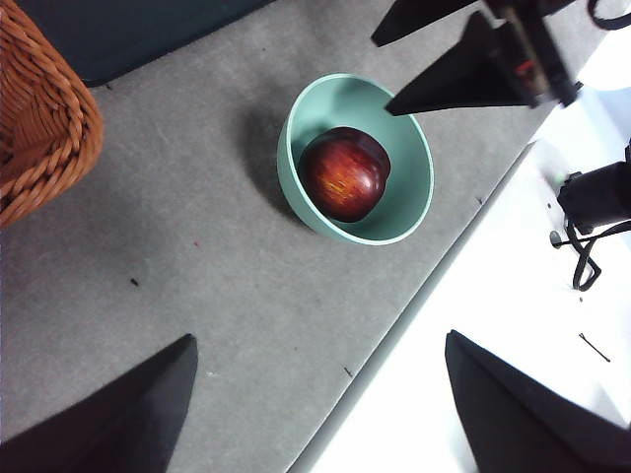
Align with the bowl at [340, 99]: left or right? Right.
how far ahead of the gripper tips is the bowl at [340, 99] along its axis 24.0 centimeters.
